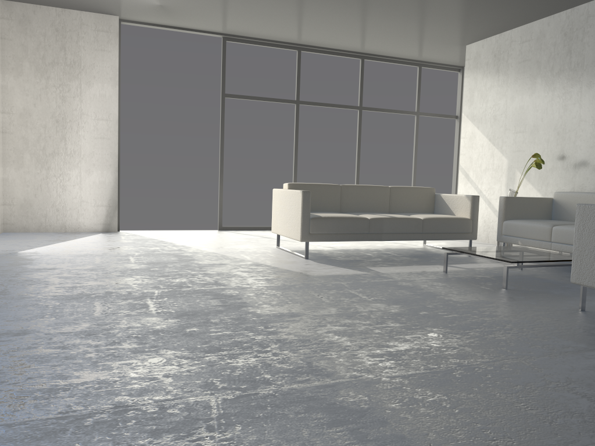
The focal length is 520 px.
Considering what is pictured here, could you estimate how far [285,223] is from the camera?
188 inches

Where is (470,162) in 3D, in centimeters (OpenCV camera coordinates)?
(221, -78, 658)

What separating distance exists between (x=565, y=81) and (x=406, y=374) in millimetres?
4621

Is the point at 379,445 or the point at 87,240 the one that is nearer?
the point at 379,445

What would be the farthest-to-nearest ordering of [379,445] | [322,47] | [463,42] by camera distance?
[322,47] > [463,42] > [379,445]

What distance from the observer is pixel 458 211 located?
522 centimetres

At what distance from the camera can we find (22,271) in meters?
3.47

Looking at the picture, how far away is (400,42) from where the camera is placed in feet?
21.8

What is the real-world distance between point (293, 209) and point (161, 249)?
129cm

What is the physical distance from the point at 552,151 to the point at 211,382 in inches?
194

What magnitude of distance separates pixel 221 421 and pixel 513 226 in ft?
13.3

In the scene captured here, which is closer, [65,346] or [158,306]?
[65,346]

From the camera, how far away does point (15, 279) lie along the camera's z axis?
3.21m

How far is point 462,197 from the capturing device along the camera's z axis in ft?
16.9

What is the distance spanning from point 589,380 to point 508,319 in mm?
811

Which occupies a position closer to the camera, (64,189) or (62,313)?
(62,313)

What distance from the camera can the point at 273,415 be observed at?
1.45 metres

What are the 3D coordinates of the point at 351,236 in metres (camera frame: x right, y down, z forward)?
(0.48, 0.12, 4.58)

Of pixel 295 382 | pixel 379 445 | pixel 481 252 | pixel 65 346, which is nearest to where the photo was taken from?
pixel 379 445

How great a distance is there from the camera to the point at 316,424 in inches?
55.3

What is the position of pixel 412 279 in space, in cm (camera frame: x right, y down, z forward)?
(82, 40, 367)

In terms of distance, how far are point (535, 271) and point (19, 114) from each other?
543cm

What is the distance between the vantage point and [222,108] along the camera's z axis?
260 inches
